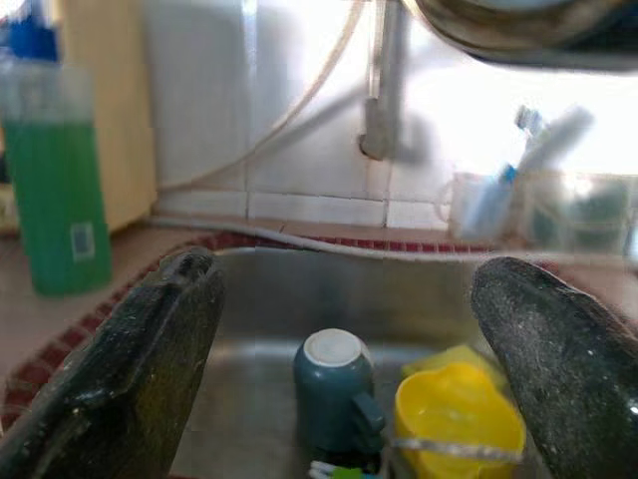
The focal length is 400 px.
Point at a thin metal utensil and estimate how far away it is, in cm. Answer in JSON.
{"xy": [483, 453], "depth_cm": 30.2}
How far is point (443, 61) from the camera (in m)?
0.482
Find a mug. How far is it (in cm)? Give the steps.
Location: (340, 418)
Endpoints: (334, 330), (343, 452)
Size in pixels = √((343 − 334)² + (452 − 330)²) = 122 px
True size ≈ 11.0 cm
Distance from the camera = focal length × true size / size in pixels = 400 × 11.0 / 122 = 36.1 cm
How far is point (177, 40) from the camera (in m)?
0.493
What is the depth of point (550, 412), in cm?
7.4
